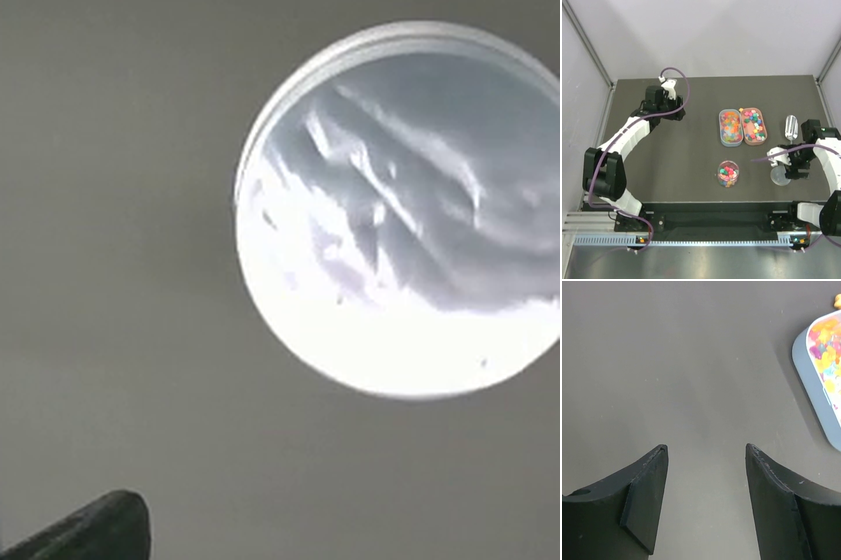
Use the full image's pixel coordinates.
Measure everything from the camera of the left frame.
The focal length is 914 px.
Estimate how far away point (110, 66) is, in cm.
19.3
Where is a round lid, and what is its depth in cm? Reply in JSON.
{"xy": [421, 210], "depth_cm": 20.6}
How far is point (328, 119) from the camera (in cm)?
19.5
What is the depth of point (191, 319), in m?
0.225
